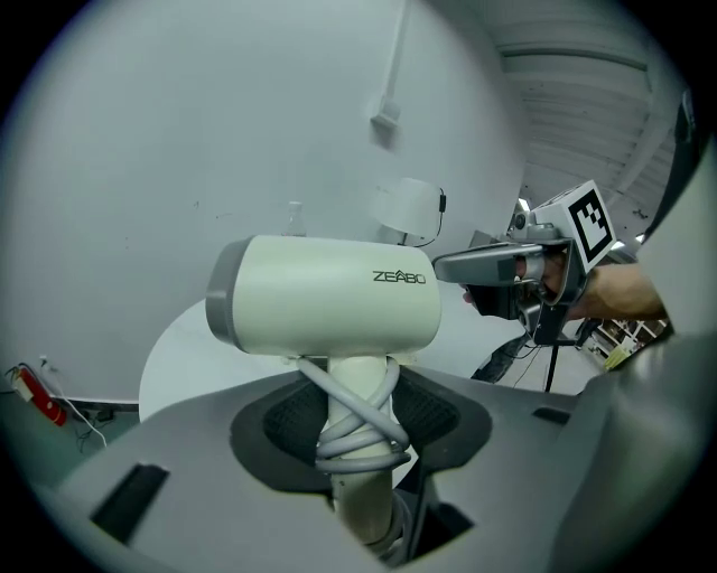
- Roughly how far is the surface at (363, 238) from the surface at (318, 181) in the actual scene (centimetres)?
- About 26.7 cm.
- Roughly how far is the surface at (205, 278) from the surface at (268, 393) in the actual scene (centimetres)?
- About 55.1 cm.
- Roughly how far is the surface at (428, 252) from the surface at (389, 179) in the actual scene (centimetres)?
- About 47.5 cm.
